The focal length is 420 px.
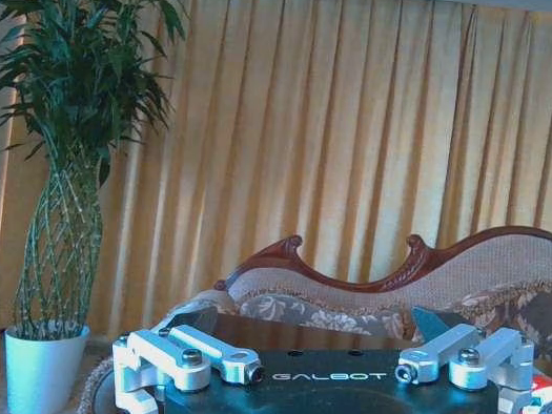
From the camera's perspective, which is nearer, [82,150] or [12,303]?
[82,150]

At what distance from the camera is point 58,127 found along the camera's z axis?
1806 mm

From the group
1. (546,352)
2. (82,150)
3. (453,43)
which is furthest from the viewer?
(453,43)

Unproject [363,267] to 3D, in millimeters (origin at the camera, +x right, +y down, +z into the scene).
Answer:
(525, 363, 2458)

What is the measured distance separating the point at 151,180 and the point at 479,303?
1.913 m

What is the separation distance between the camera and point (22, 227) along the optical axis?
8.318 ft

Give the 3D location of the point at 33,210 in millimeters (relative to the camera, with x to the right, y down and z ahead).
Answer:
(-1450, 23, 2520)

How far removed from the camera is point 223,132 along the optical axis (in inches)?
99.34

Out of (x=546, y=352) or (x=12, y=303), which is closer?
(x=546, y=352)

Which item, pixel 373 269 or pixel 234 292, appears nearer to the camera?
pixel 234 292

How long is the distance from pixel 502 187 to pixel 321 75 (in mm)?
1284

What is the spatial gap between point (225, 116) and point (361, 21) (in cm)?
98.8

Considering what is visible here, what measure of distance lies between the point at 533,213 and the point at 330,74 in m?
1.488

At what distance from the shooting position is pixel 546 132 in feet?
7.906

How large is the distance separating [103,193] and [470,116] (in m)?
2.269

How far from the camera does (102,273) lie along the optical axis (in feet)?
8.313

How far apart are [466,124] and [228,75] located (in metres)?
1.459

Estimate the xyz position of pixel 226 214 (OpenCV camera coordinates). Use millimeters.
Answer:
(-298, 48, 2526)

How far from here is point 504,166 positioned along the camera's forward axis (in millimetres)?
2427

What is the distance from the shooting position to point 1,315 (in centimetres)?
257.7

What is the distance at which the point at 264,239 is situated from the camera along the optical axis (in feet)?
8.153

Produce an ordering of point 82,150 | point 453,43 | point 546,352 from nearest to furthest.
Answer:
point 546,352, point 82,150, point 453,43

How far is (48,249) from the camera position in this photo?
184.9 cm
